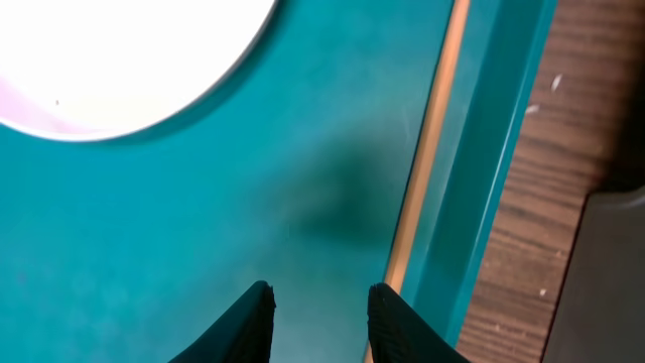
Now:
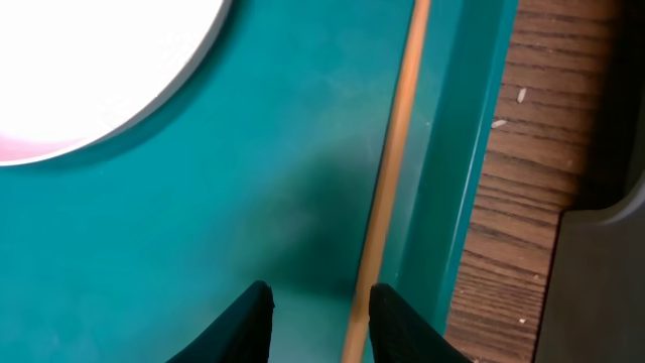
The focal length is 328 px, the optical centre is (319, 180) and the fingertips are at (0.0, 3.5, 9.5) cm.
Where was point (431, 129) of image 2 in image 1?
[467, 114]
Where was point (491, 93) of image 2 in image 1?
[527, 81]
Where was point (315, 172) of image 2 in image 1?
[347, 147]
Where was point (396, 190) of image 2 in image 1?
[431, 169]
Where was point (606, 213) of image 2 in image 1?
[629, 196]
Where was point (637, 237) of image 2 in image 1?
out of view
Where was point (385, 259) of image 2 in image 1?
[418, 232]
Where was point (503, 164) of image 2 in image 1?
[534, 148]
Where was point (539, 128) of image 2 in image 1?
[572, 115]
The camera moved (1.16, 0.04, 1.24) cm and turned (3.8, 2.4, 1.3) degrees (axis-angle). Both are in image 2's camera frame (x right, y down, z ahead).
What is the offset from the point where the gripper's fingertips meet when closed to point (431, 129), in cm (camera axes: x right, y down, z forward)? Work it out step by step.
In image 1: (467, 114)
Lens distortion: small
Corrected for the turn = (467, 114) rotated by (-3.8, -2.4, -1.3) degrees = (448, 134)
Parallax in x = 448 − 431 = 17 px
Pixels from centre = 448 − 319 = 129 px
Depth = (focal length × move right − pixels from centre × move ahead) / parallax = (328 × 1.16 − 129 × 1.24) / 17 = (380.48 − 159.96) / 17 = 220.52 / 17 = 13.0 cm
Right of the camera = (x − centre x) × depth / focal length = (431 − 319) × 13.0 / 328 = 4.4 cm
Down from the camera = (y − centre y) × depth / focal length = (129 − 180) × 13.0 / 328 = -2.0 cm
Offset = (right, down, depth) − fingertips = (4.4, -2.0, 13.0) − (0.0, 3.5, 9.5) = (4.4, -5.5, 3.5) cm
Would the fingertips close on that exact spot? no
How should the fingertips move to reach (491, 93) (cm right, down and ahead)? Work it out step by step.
In image 1: (527, 81)
Lens distortion: small, but the parallax is too slight for a reliable depth
Estimated depth ≈ 11.4 cm
Right of the camera = (x − centre x) × depth / focal length = (491 − 319) × 11.4 / 328 = 6.0 cm
Down from the camera = (y − centre y) × depth / focal length = (93 − 180) × 11.4 / 328 = -3.0 cm
Offset = (right, down, depth) − fingertips = (6.0, -3.0, 11.4) − (0.0, 3.5, 9.5) = (6.0, -6.5, 1.9) cm
Would the fingertips close on that exact spot? no
